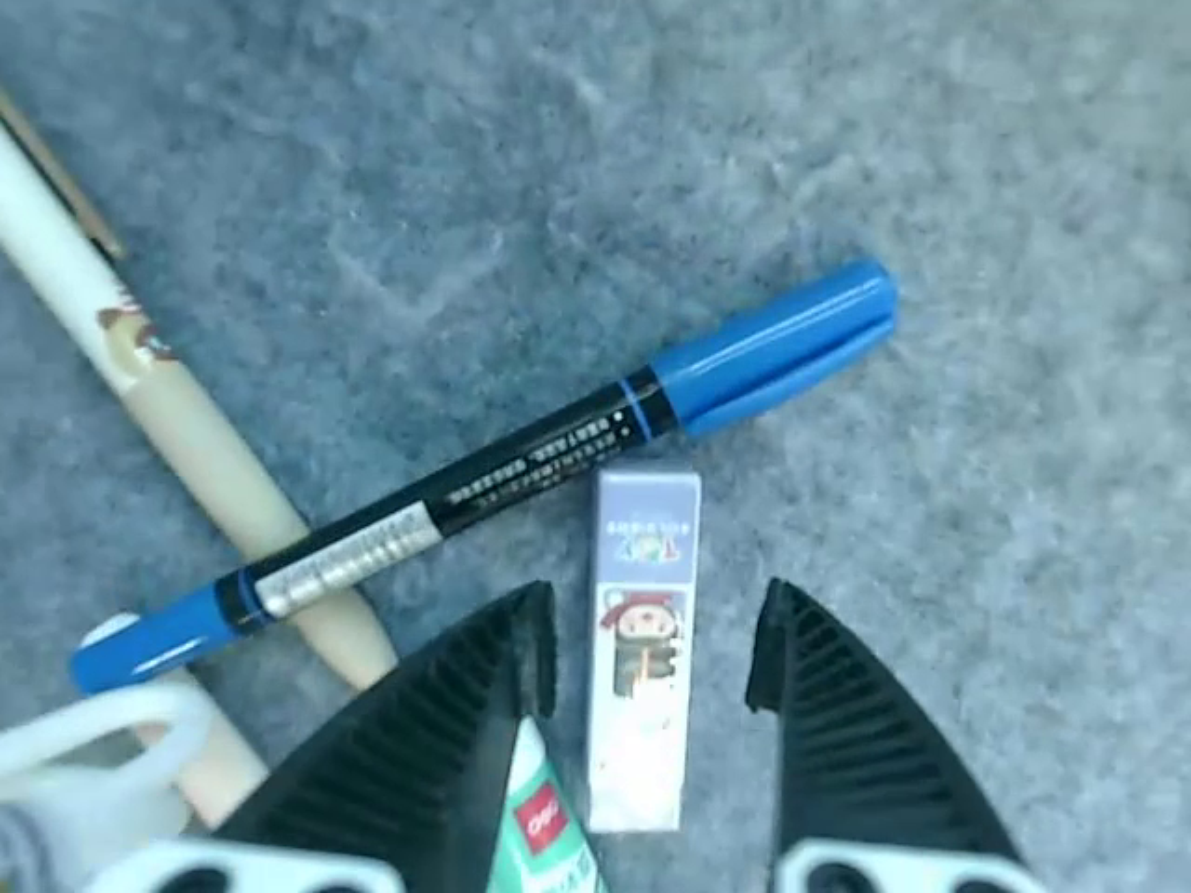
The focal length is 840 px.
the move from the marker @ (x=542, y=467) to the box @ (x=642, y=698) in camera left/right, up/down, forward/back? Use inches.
right 0.6 inches / down 1.5 inches / forward 0.1 inches
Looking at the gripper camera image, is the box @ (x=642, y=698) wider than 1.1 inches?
no
